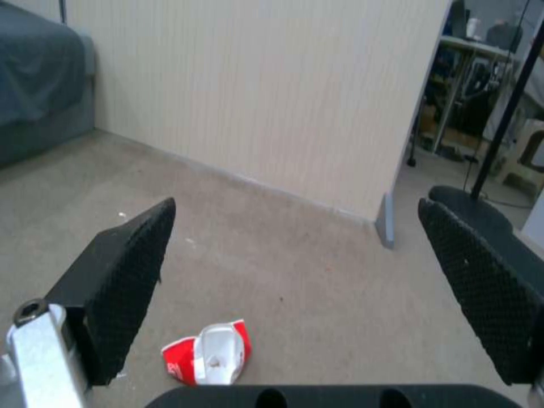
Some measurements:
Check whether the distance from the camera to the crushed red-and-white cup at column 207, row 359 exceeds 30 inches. no
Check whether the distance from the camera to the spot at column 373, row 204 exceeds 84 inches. no
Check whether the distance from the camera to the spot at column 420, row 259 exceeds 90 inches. no
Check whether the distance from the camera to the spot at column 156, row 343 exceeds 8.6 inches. yes
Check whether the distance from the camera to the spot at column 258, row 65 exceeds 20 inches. yes
